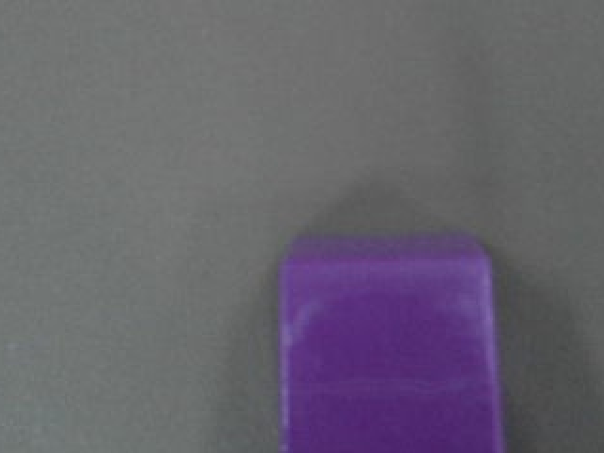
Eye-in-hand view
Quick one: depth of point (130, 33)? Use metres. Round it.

Roughly 0.15 metres.

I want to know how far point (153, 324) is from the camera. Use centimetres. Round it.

15 centimetres.

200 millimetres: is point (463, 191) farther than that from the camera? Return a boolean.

false

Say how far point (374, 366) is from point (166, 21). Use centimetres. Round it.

7 centimetres

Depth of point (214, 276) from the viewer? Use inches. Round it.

6 inches from the camera.

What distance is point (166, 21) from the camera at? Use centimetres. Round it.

Looks like 15 centimetres.

